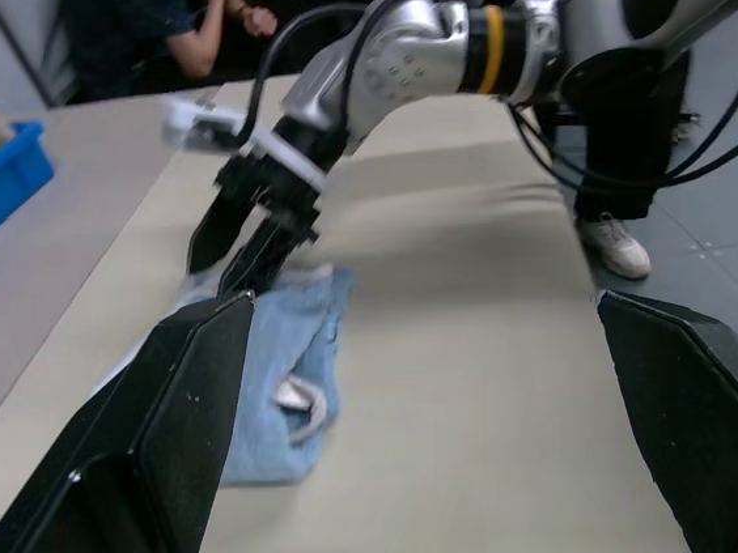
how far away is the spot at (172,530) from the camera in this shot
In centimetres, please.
Depth: 6.6 cm.

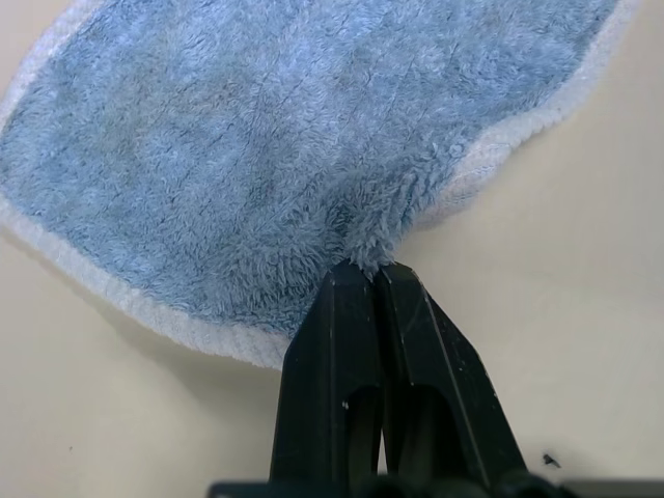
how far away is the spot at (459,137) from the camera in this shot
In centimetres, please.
Depth: 10.8 cm.

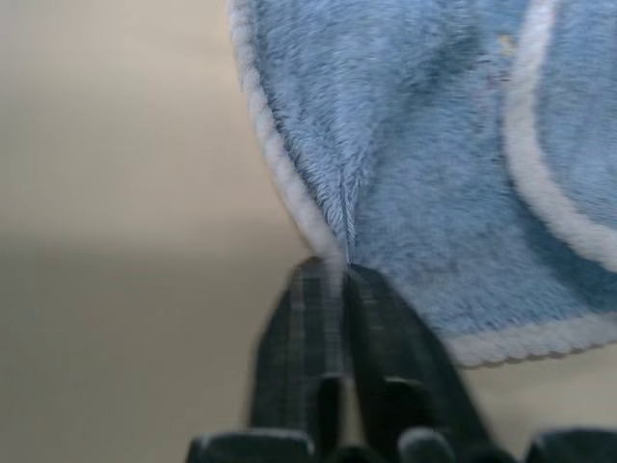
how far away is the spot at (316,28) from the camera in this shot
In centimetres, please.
Depth: 10.8 cm.

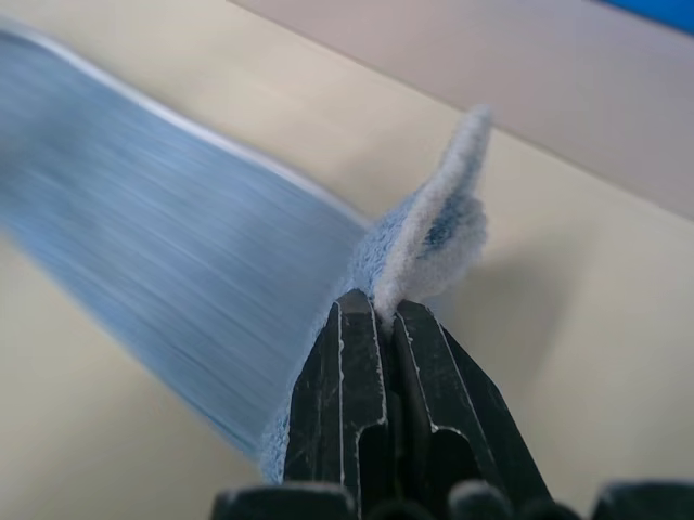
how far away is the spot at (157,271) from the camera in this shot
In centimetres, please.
Depth: 20.9 cm.

